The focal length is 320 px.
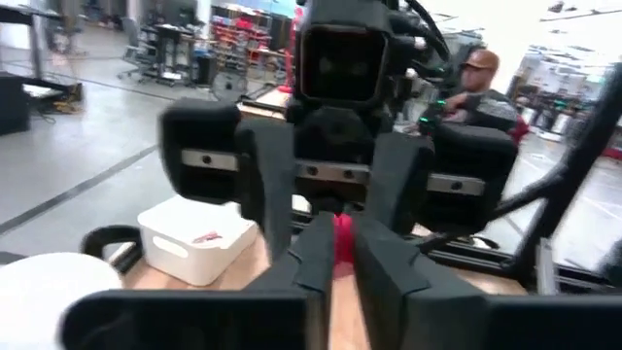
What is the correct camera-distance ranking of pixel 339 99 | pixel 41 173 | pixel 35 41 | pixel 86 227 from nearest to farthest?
pixel 339 99 → pixel 86 227 → pixel 41 173 → pixel 35 41

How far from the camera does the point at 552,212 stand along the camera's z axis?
602mm

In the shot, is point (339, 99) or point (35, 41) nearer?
point (339, 99)

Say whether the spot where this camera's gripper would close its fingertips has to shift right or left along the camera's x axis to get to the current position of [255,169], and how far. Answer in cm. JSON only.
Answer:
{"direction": "left", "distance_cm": 4.0}

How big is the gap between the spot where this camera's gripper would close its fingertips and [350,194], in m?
0.09

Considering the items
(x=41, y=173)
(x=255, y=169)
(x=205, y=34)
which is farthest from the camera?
(x=205, y=34)

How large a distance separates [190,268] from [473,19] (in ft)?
18.98

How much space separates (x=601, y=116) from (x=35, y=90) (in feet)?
14.90

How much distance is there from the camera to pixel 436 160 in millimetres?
183

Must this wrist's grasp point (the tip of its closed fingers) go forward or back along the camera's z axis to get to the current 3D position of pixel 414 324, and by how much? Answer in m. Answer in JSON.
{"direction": "back", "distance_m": 0.056}

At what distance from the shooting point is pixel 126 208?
208.5cm

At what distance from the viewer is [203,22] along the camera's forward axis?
5217 millimetres

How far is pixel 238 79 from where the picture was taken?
17.141 feet

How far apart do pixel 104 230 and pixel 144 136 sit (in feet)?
10.54

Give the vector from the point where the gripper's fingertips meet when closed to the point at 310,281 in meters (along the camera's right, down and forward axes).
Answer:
(-0.011, 0.002, -0.047)

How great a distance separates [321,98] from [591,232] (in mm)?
4067

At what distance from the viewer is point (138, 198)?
2222 millimetres

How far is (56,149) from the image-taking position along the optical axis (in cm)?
265.8

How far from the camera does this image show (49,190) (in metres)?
2.11

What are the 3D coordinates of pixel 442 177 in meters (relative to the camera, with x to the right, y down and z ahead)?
(0.073, 0.000, 0.177)

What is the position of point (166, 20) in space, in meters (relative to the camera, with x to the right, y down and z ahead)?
(-2.440, -2.618, 5.204)

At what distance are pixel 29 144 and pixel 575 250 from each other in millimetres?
4792

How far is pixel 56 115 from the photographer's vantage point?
11.061 feet

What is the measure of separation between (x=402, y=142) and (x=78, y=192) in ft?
8.49

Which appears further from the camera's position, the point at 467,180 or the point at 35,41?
the point at 35,41

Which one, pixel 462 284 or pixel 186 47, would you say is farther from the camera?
pixel 186 47

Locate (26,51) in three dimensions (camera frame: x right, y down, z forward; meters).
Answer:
(-3.446, -1.526, 3.754)
